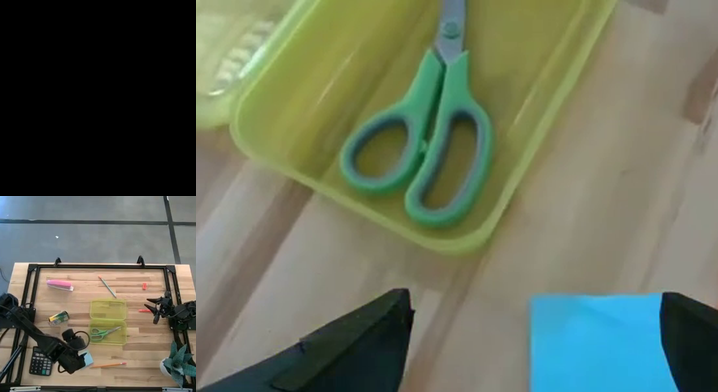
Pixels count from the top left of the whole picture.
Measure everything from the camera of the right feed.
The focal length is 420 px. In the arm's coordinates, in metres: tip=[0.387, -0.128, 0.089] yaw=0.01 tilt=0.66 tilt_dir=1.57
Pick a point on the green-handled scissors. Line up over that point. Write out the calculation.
Green-handled scissors: pixel (422, 136)
Going straight down, the gripper lands at: (525, 342)
Error right in the picture ≈ -0.054 m
Error up in the picture ≈ 0.107 m
Picture right, in the arm's axes = (cos(yaw), sin(yaw)) = (cos(0.01), sin(0.01)) = (1.000, 0.010)
Picture up, in the arm's axes = (-sin(yaw), cos(yaw)) = (-0.010, 1.000)
Move = error right × picture right + error up × picture up = -0.054 × (1.000, 0.010) + 0.107 × (-0.010, 1.000) = (-0.055, 0.106) m
New position = tip + move = (0.387, -0.128) + (-0.055, 0.106) = (0.332, -0.022) m
Length of the move = √((-0.055)² + 0.106²) = 0.119 m
Lined up already (within 0.02 m)? 0.119 ≥ 0.02, so no
